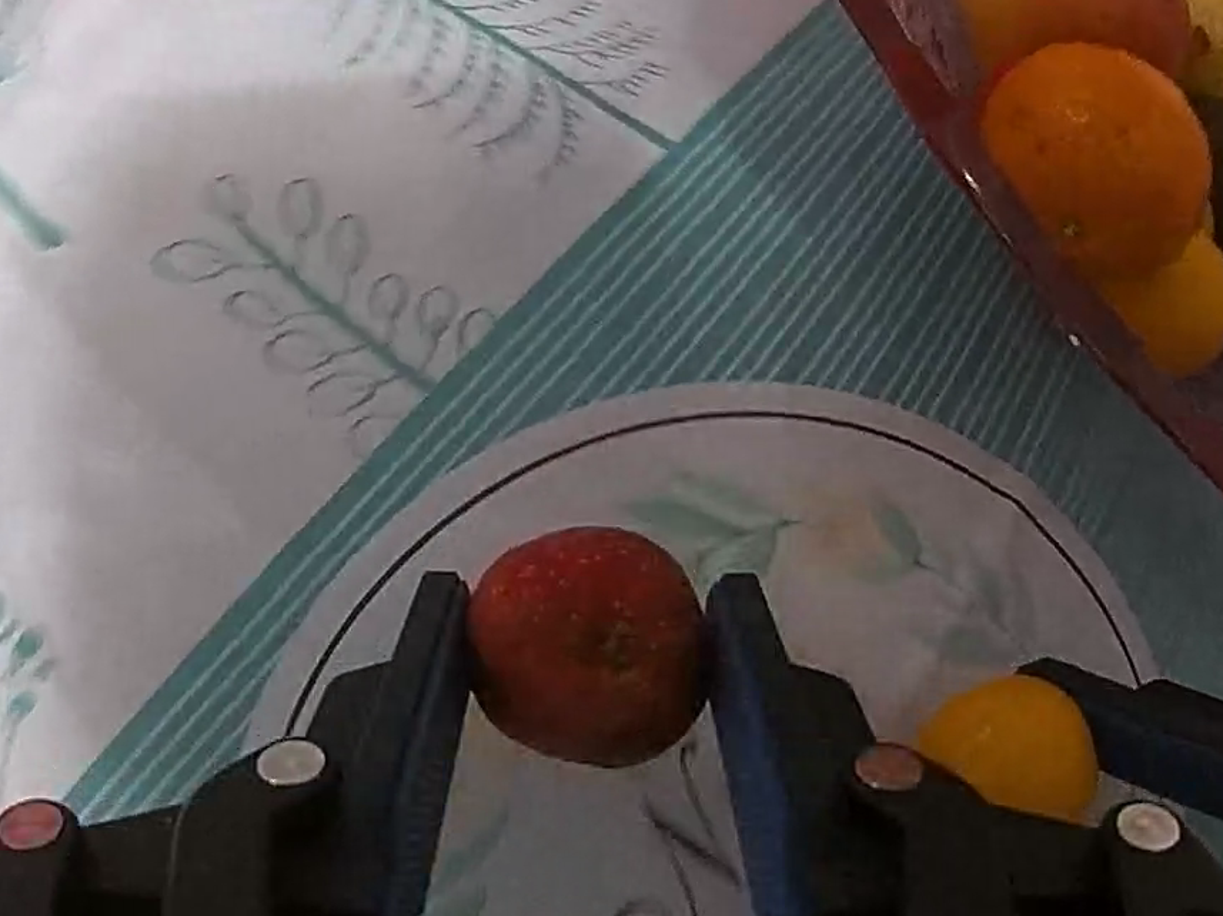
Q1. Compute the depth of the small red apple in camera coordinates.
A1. about 10.3 cm

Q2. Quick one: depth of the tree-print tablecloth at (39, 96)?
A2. about 18.6 cm

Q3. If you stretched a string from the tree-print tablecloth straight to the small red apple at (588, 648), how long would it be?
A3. about 19.2 cm

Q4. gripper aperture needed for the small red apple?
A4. about 3.0 cm

